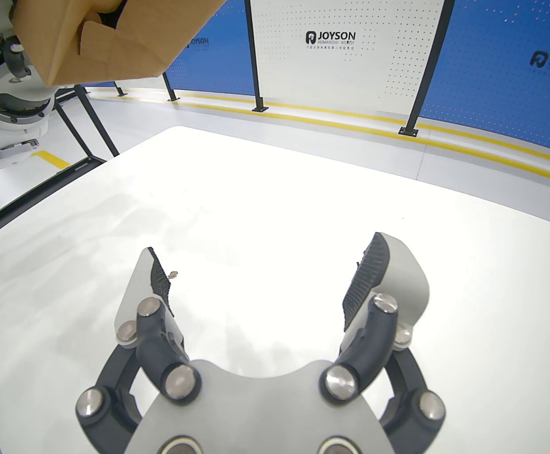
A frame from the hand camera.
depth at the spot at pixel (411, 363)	79mm
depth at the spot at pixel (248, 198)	375mm
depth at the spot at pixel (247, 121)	2174mm
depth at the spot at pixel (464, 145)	1566mm
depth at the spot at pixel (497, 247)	277mm
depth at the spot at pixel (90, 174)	477mm
